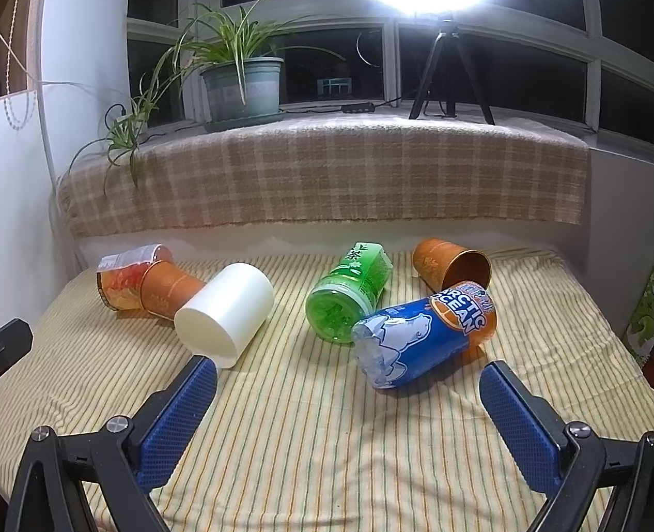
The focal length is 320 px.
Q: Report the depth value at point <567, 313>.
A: 30.6 cm.
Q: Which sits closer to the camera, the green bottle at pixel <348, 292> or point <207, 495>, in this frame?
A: Point <207, 495>.
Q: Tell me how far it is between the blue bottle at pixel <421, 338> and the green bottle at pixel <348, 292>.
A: 8.3 cm.
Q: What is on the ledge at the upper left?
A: It is a potted plant with long, thin leaves.
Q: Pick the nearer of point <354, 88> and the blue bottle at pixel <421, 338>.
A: The blue bottle at pixel <421, 338>.
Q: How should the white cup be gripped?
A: Gently, to avoid crushing it.
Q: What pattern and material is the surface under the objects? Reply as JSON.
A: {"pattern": "striped", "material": "cloth"}
